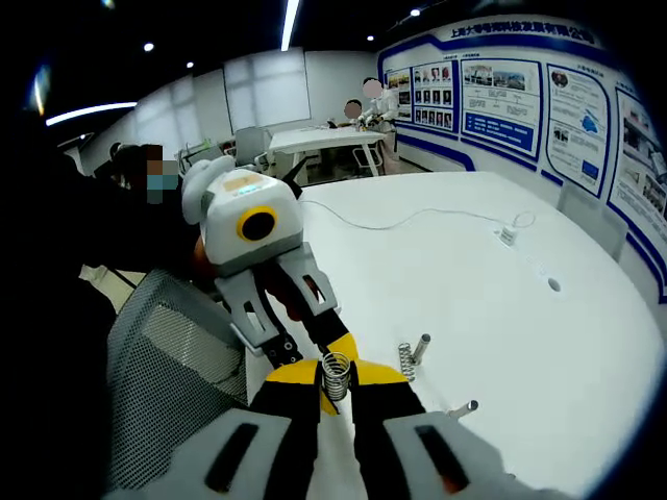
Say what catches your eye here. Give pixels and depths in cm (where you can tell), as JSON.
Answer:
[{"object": "pin", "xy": [422, 349], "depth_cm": 21.8}, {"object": "spring", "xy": [334, 373]}]

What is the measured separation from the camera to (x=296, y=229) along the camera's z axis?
6.31 inches

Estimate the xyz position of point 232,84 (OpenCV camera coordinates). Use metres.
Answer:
(-2.081, -3.429, 2.962)

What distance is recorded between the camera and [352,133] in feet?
6.932

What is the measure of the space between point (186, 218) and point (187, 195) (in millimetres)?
18

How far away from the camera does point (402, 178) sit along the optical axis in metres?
0.777

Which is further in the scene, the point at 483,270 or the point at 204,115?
the point at 204,115

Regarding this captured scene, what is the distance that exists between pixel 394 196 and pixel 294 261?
1.810 ft

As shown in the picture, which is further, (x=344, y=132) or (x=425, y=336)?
(x=344, y=132)

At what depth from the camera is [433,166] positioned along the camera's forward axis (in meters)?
3.090

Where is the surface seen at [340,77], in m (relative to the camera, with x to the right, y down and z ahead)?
(0.045, -3.721, 3.408)

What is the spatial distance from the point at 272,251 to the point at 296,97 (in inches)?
185.35

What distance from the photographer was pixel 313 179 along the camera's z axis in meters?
2.972

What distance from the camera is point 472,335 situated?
0.851 feet

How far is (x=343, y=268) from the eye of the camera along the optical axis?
0.400 metres

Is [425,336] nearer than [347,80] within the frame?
Yes

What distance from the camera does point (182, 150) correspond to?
10.622 ft

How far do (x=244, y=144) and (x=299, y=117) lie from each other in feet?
6.094
